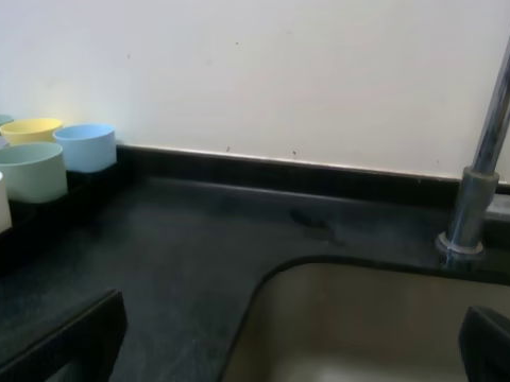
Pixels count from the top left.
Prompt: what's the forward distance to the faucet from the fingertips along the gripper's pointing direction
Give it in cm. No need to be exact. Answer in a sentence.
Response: Ignoring sideways offset, the faucet is ahead of the fingertips along the gripper's axis by 26 centimetres.

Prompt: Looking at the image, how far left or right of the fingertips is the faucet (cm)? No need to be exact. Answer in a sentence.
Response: The sideways correction needed to align the end effector with the faucet is 20 centimetres right.

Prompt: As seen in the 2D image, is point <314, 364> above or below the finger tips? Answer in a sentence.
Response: Point <314, 364> appears below the finger tips in the 2D image.

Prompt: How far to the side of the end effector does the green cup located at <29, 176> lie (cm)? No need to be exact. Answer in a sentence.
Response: Laterally, the green cup located at <29, 176> lies away from the gripper tips by 30 centimetres left.

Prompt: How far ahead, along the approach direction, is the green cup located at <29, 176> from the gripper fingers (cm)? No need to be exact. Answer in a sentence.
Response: Along the tool axis, the green cup located at <29, 176> sits beyond the tool tip by 28 centimetres.

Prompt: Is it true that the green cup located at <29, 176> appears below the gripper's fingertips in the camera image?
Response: No.

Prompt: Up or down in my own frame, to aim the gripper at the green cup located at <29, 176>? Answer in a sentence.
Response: To aim directly at the green cup located at <29, 176>, the end effector must shift, in its own frame, down.

